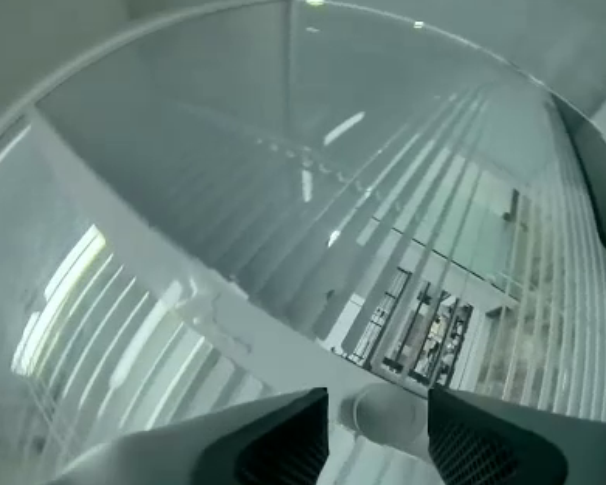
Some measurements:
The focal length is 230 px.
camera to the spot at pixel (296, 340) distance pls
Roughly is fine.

I'd estimate 132 mm.

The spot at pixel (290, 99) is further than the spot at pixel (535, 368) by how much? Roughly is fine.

Roughly 232 mm.

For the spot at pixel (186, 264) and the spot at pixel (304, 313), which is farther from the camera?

The spot at pixel (186, 264), I'd say.

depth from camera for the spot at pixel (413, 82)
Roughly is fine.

Around 389 mm.

